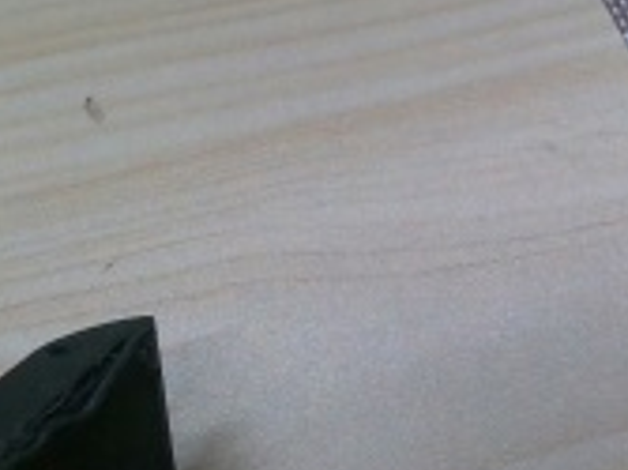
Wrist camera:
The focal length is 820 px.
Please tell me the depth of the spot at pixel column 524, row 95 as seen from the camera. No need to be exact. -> I'd estimate 13 cm.
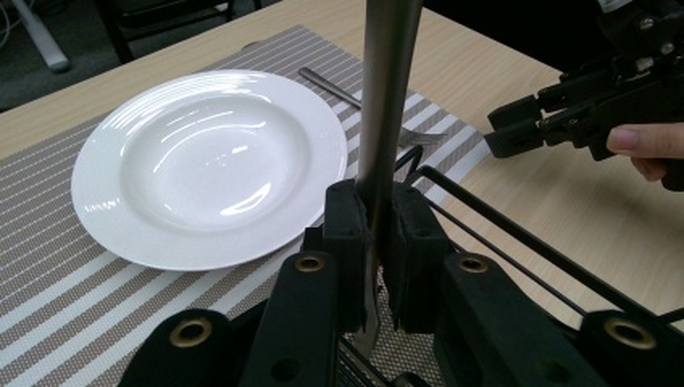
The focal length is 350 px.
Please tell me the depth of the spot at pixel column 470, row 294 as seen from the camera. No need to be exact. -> I'd estimate 6 cm.
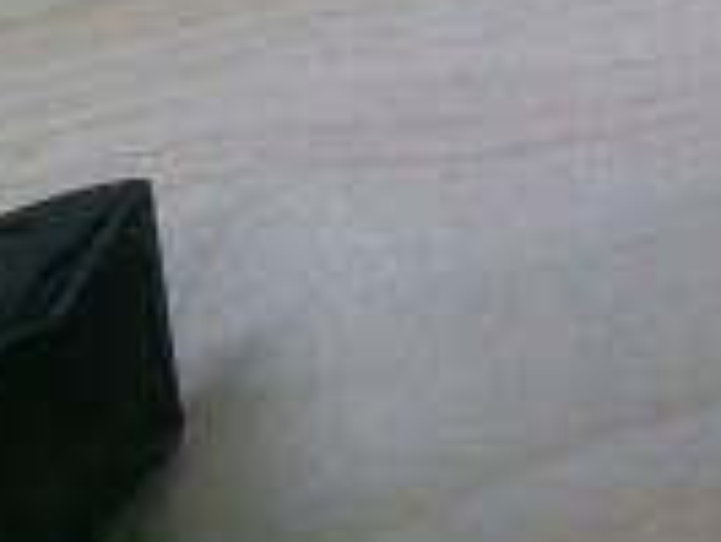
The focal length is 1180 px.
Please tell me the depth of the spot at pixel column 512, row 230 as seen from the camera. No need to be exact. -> I'd estimate 11 cm.
